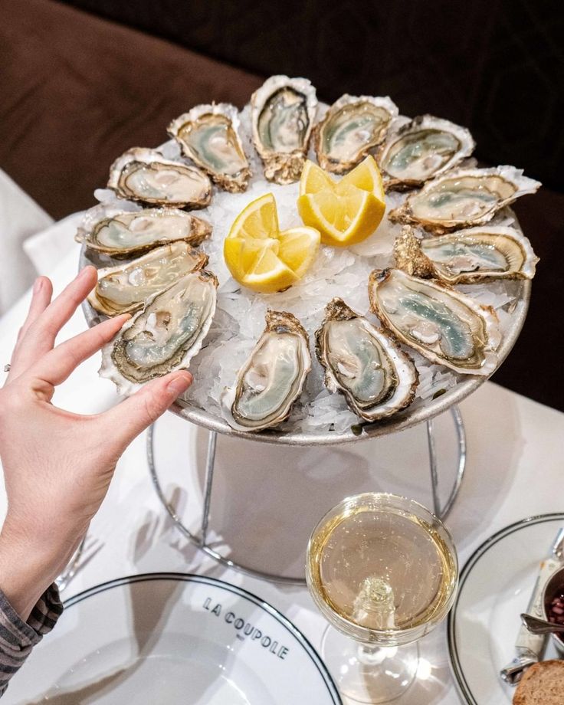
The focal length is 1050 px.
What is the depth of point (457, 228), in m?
0.859
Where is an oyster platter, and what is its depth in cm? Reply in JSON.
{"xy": [309, 263], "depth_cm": 81.6}
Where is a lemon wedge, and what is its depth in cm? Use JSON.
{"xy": [267, 248], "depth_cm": 80.8}
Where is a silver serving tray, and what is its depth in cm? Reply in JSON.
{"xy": [345, 437], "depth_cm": 72.1}
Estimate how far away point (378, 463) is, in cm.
91.8
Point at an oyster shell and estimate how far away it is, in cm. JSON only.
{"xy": [463, 198], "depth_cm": 88.4}
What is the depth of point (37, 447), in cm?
71.4
